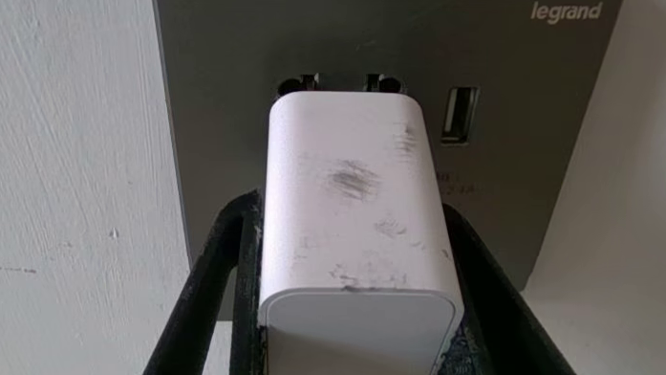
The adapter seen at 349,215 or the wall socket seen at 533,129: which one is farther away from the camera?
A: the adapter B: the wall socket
B: the wall socket
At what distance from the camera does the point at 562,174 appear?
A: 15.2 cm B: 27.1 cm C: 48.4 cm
A: 15.2 cm
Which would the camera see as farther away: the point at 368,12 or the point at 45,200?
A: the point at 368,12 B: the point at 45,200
B: the point at 45,200
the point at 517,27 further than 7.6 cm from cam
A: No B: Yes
B: Yes
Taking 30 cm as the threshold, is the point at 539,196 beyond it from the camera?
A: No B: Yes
A: No
